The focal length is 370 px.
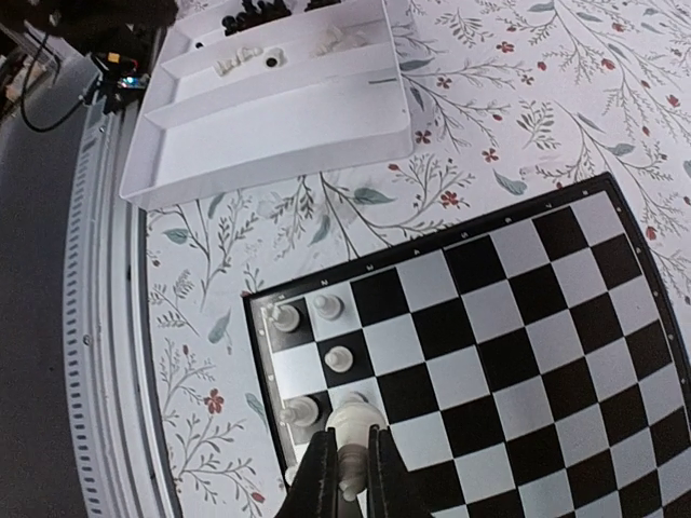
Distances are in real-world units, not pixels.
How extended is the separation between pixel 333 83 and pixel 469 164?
147 millimetres

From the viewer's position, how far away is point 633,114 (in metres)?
0.237

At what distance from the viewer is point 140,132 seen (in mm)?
325

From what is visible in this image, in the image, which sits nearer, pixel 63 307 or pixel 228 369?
pixel 228 369

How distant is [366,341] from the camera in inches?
8.80

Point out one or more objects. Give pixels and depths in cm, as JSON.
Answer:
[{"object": "board", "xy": [507, 325], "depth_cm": 20.6}]

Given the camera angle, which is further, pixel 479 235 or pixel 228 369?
pixel 228 369

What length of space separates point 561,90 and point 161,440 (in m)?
0.452

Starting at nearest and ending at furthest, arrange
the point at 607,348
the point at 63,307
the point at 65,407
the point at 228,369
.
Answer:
the point at 607,348 < the point at 228,369 < the point at 65,407 < the point at 63,307

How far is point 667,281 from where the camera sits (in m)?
0.196

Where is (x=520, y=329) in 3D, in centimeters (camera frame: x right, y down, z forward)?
(10.5, 4.4, 20.3)

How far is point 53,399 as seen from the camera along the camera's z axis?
0.291 m

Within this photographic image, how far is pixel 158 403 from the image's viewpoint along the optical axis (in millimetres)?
263

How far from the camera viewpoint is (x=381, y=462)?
0.073 meters

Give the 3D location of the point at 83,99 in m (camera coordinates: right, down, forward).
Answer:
(-0.414, -0.246, 0.439)

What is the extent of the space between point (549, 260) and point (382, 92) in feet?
0.639

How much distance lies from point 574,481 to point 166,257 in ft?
1.168

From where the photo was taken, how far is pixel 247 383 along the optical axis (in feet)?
0.822
